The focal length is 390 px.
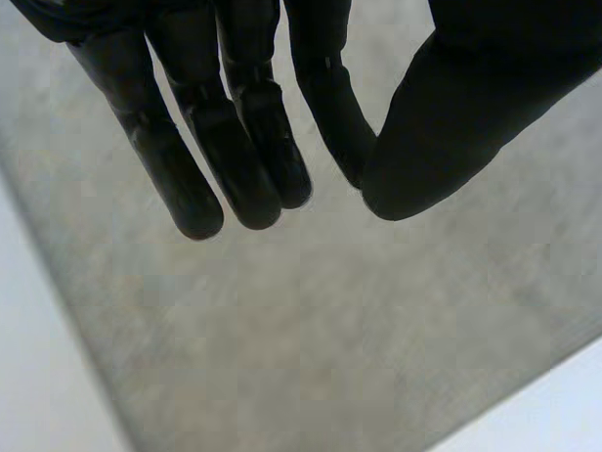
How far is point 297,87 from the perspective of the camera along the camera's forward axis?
59.7 centimetres

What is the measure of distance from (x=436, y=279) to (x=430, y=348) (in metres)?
0.102

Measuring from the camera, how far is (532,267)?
0.586m

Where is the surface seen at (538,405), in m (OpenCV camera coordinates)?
(0.314, 0.237, 0.499)

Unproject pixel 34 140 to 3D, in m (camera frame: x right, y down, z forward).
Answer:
(-0.386, -0.124, 0.553)

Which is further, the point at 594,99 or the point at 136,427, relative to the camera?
the point at 594,99

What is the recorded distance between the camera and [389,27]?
0.623m

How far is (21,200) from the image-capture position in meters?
0.541

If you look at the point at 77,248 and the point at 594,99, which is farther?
the point at 594,99

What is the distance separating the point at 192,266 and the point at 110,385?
19.3cm

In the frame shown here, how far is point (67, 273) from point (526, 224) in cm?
68.4

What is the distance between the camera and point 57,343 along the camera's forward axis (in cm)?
47.2

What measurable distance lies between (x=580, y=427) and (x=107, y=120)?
72.6 centimetres

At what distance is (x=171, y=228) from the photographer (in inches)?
21.73

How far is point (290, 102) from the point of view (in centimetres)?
59.2

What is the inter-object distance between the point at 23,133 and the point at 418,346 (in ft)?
2.140

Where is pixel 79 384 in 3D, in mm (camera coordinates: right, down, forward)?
(-273, 195, 466)

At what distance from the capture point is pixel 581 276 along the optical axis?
59.0 centimetres

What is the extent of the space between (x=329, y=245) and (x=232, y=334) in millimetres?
189

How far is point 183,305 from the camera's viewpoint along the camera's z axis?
1.766 ft
